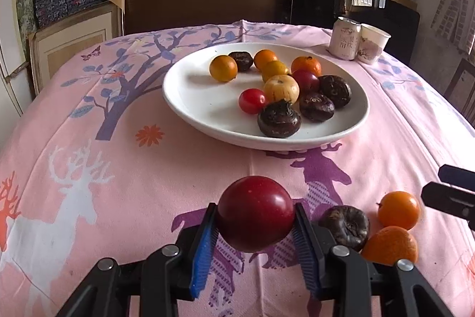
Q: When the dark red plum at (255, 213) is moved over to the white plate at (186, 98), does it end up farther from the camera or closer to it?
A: Farther.
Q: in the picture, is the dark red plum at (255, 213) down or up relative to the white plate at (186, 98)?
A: Down.
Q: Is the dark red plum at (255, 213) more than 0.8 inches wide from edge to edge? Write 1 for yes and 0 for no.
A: 1
